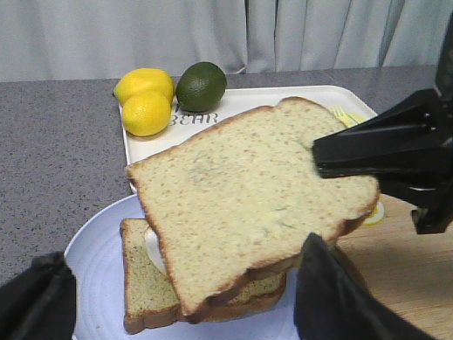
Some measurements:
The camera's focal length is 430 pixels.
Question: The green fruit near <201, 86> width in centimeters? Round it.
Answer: 7 cm.

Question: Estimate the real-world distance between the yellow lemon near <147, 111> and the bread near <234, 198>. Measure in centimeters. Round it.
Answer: 31 cm.

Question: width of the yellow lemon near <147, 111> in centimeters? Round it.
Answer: 7 cm.

